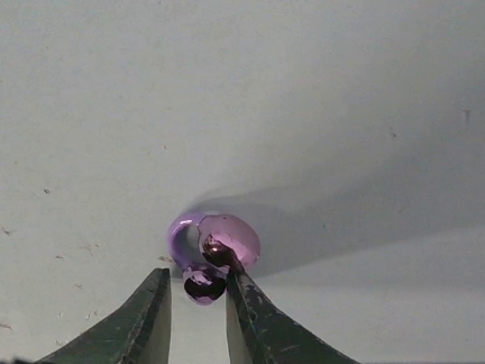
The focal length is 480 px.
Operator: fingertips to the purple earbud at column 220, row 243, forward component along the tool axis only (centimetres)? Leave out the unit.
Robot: 0.5
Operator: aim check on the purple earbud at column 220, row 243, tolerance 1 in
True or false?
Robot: true
